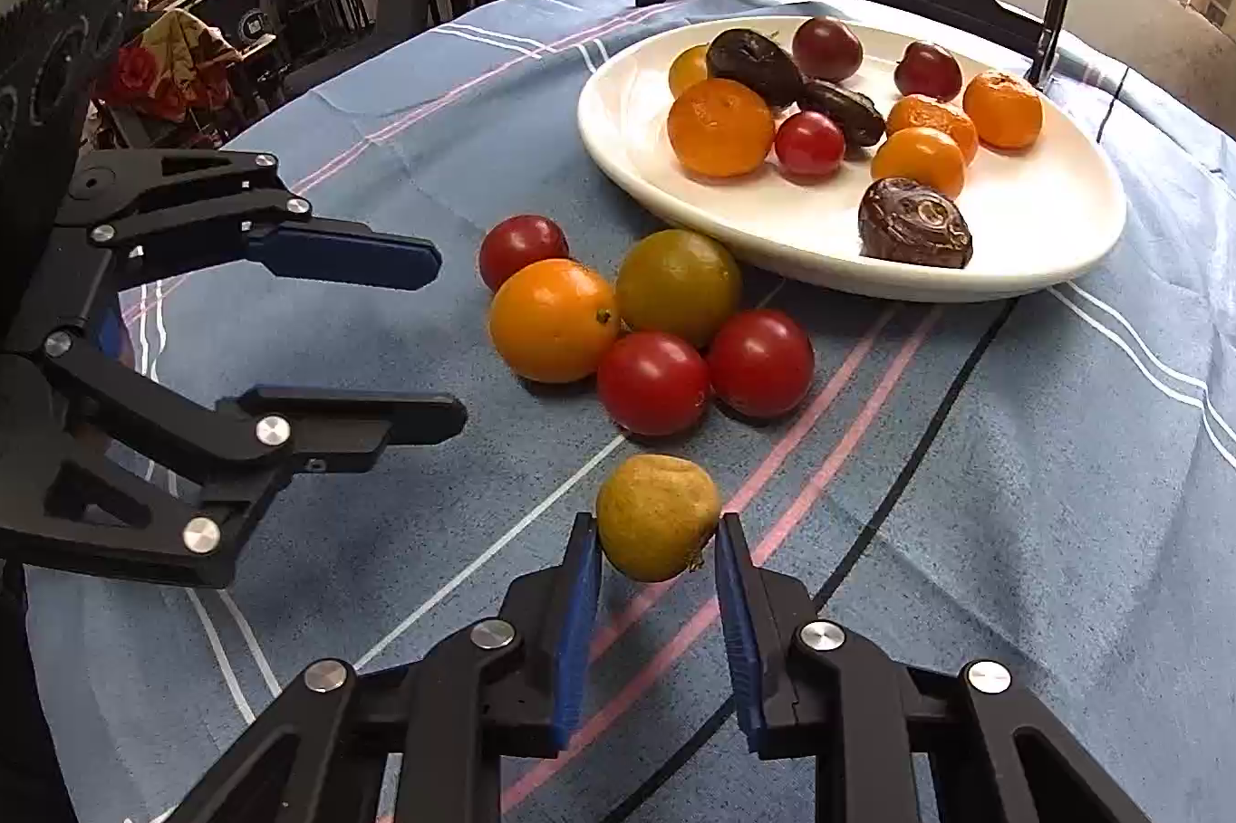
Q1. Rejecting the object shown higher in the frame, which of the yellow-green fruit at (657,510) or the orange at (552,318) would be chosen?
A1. the yellow-green fruit

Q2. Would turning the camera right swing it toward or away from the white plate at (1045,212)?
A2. toward

